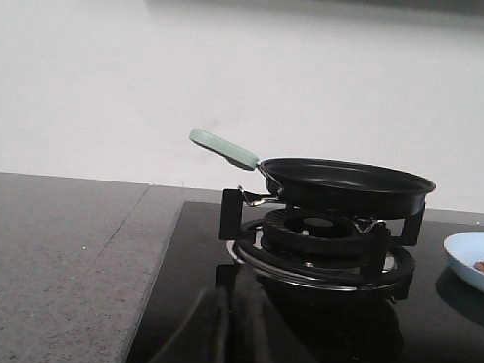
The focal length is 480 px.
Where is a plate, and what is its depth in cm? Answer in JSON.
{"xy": [466, 247], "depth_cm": 51.1}
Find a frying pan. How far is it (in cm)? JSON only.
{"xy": [308, 191], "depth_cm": 40.1}
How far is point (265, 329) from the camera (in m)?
0.099
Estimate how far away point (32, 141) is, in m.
0.721
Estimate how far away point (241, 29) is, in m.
0.681
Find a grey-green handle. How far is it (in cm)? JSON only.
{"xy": [238, 156], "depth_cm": 40.4}
